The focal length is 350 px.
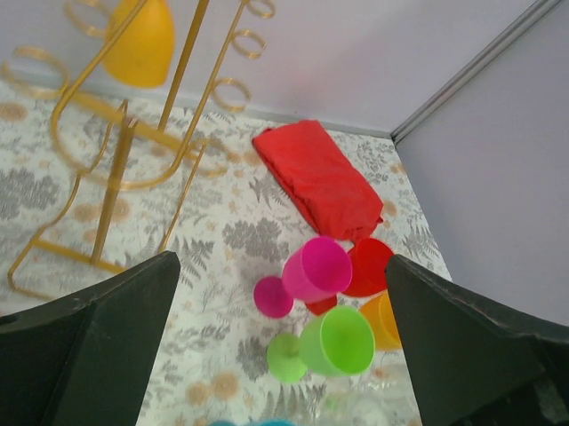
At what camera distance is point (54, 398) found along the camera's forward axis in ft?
0.236

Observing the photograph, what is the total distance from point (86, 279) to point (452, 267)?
32.50 inches

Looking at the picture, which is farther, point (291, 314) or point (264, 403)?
point (291, 314)

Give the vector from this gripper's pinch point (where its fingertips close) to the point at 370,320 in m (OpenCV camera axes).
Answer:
(0.121, 0.126, 0.334)

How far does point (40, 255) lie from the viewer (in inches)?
18.17

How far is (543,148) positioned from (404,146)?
1.206 ft

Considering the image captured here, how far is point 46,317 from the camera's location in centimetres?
7.7

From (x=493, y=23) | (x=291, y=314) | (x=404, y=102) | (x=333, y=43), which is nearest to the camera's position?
(x=291, y=314)

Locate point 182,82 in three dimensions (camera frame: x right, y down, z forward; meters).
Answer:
(-0.208, -0.271, 0.686)

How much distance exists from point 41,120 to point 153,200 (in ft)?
0.707

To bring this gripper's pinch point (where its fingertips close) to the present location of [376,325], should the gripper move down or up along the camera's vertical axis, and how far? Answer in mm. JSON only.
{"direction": "down", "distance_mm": 129}

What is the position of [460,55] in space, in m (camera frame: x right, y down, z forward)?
(0.413, -0.385, 0.809)

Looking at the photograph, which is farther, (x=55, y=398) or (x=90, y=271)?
(x=90, y=271)

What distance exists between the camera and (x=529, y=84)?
2.448 ft

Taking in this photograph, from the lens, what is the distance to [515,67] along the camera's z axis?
77.0 centimetres

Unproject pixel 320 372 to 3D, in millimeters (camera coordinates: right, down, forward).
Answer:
(43, 196, 435)

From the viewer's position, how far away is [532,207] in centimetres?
74.2

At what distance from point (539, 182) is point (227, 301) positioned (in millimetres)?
693

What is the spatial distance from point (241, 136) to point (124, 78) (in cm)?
32.4

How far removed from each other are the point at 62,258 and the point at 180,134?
0.309 metres

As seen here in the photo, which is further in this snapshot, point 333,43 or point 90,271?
point 333,43

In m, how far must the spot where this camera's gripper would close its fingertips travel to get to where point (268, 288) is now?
0.458

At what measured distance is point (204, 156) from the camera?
26.12 inches

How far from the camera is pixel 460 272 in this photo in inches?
34.53

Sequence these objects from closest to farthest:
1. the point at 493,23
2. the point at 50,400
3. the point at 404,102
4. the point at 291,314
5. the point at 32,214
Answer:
the point at 50,400 < the point at 32,214 < the point at 291,314 < the point at 493,23 < the point at 404,102

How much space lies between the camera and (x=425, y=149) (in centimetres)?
97.1

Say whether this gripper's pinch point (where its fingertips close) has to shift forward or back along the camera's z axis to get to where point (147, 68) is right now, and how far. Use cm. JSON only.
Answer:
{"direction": "forward", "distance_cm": 27.1}
